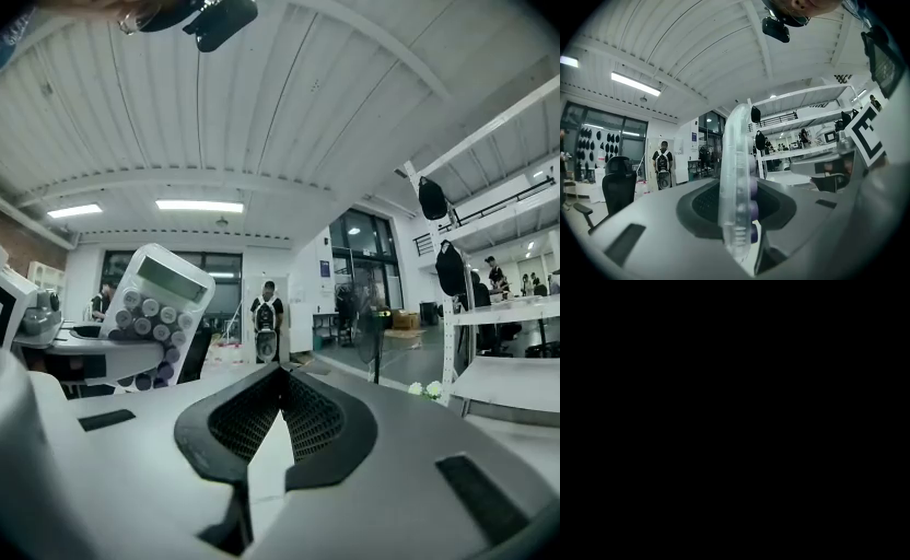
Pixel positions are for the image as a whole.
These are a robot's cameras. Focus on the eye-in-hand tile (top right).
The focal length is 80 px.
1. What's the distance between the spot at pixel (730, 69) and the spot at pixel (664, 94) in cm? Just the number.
192
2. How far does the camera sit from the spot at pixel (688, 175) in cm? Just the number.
276
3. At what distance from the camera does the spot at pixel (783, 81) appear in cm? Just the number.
163
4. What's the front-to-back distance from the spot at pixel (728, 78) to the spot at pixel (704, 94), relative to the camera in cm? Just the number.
41
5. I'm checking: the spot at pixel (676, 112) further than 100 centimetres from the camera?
Yep.
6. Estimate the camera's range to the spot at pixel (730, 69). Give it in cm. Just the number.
151
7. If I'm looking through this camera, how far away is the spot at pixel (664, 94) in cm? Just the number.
171
